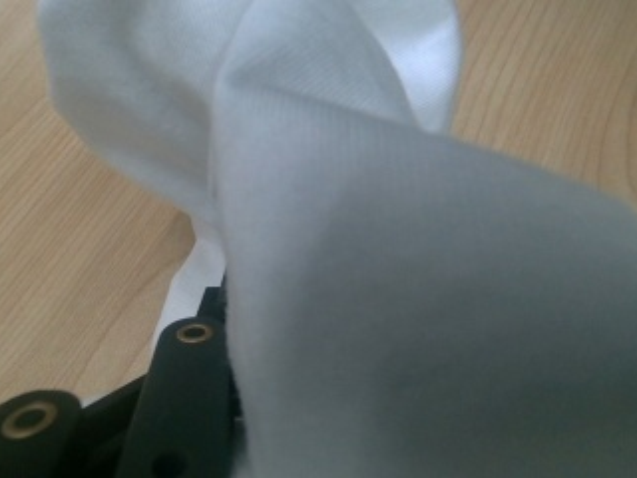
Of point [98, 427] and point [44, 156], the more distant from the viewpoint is point [44, 156].
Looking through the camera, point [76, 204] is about 15.5cm away.
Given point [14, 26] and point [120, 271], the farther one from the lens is point [14, 26].
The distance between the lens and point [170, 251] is 14.7cm.
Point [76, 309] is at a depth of 14.2cm.
